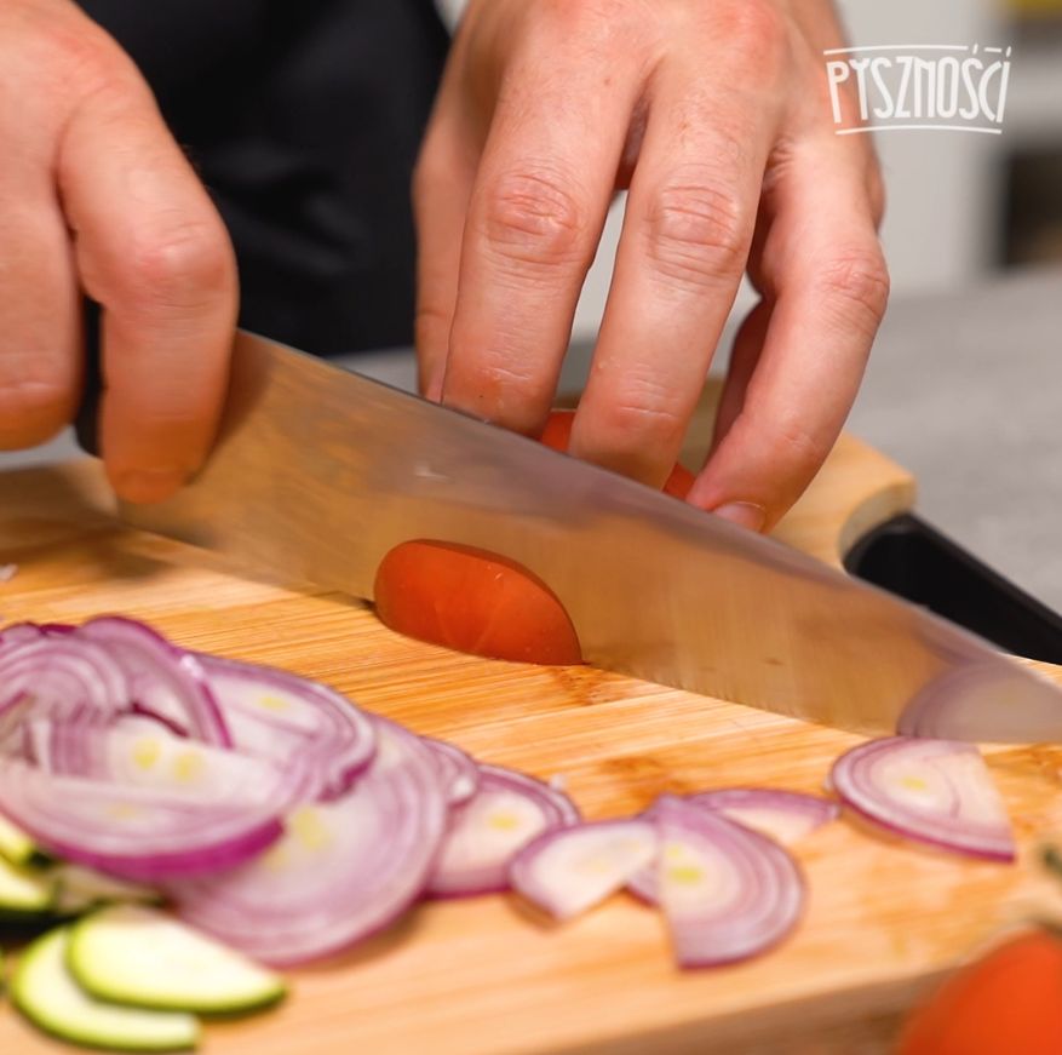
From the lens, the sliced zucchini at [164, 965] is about 0.43 m away.
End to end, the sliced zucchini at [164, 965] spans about 0.04 m.
